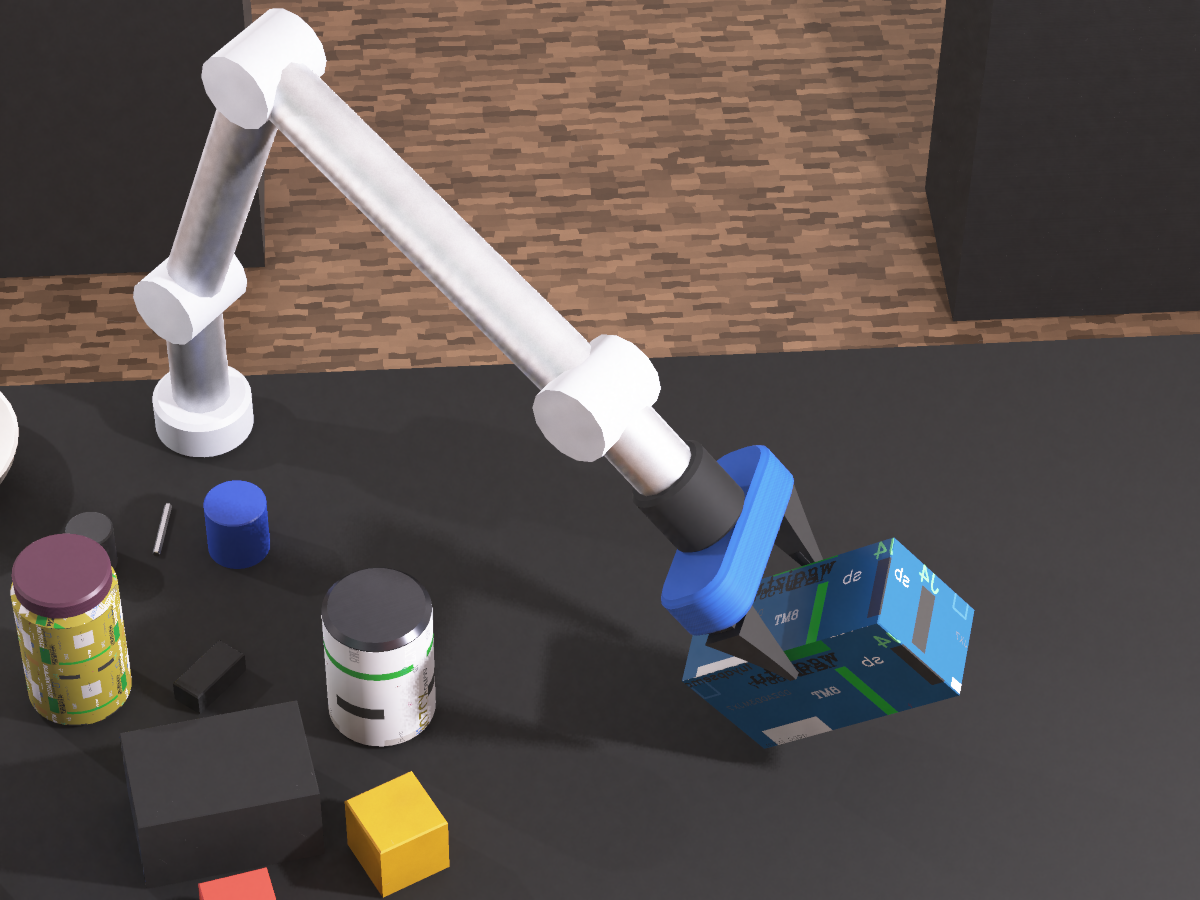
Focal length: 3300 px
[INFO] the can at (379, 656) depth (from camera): 7 ft.
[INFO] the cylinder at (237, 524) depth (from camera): 8 ft.
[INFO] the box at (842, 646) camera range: 7 ft.
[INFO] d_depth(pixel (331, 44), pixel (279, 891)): 6 ft.
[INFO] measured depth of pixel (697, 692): 7 ft.
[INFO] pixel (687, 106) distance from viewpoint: 13 ft.
